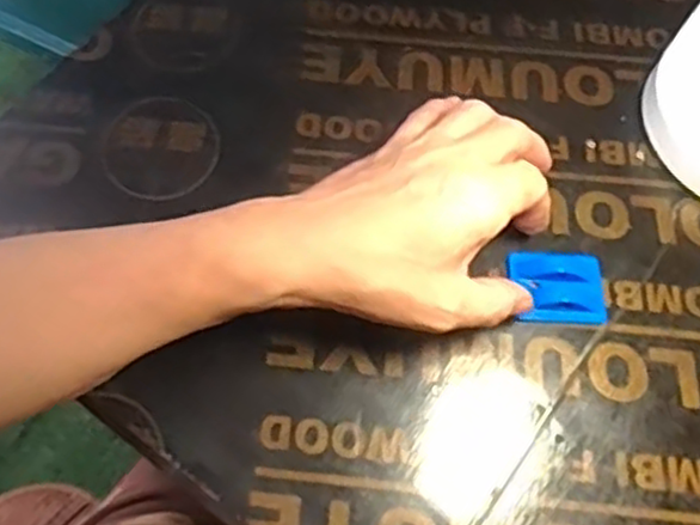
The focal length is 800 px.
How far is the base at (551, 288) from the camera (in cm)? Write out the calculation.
Opposite edges: (507, 275), (602, 276)
Real size ≈ 4.6 cm
Size in the image = √((602 − 507)² + (276 − 275)²) = 95 px
Distance from the camera = focal length × real size / size in the image = 800 × 4.6 / 95 = 38.7 cm
